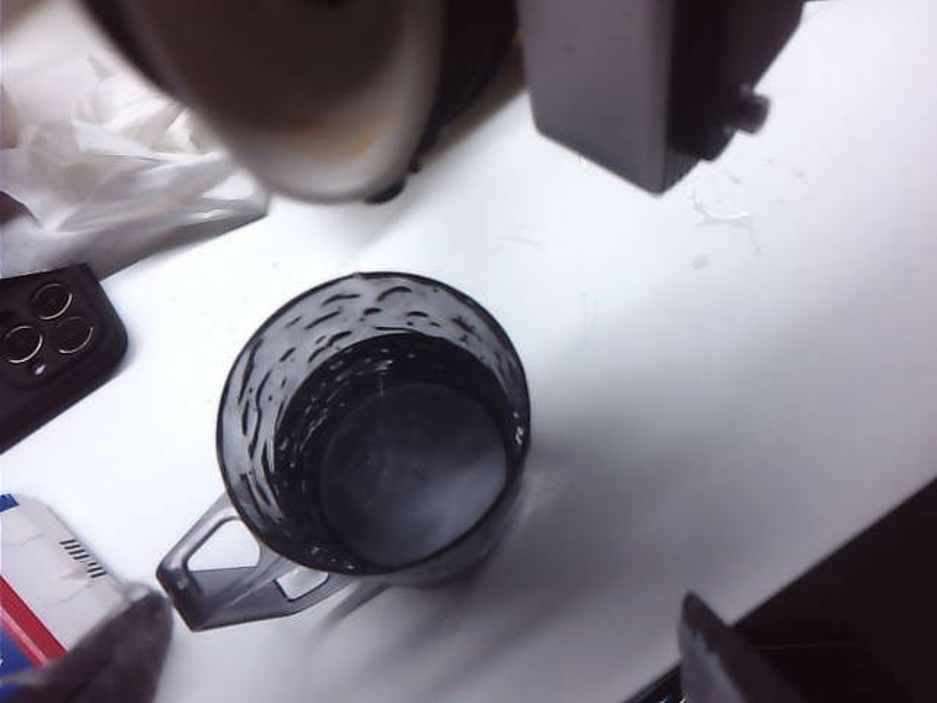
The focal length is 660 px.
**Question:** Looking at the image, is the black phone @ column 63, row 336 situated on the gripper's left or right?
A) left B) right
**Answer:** A) left

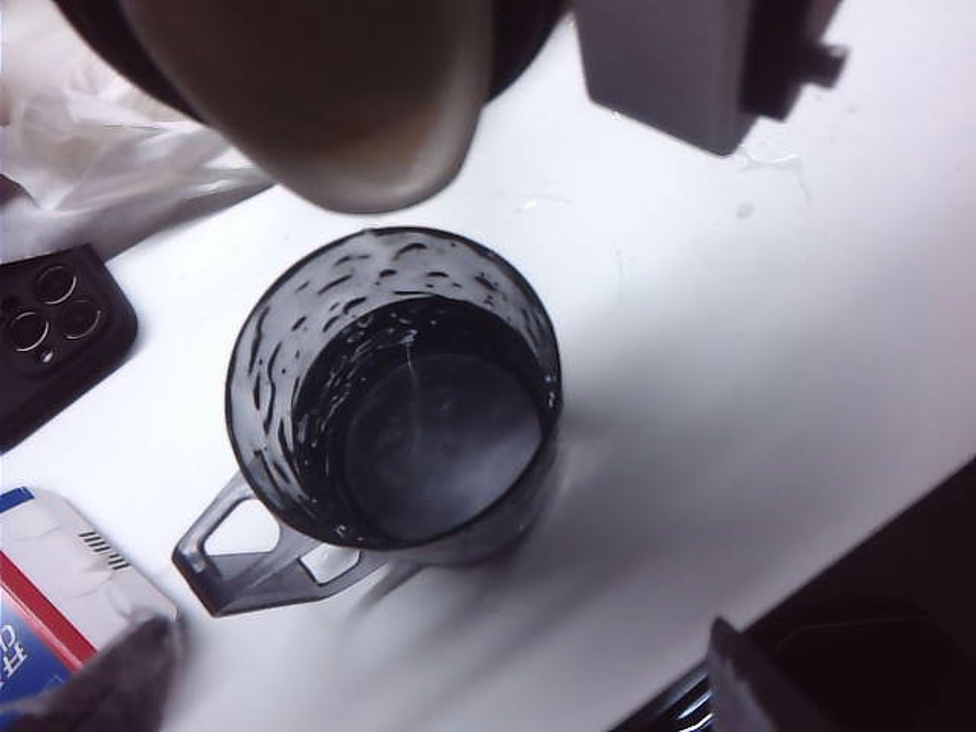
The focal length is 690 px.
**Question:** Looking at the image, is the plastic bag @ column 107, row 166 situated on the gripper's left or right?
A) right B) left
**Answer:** B) left

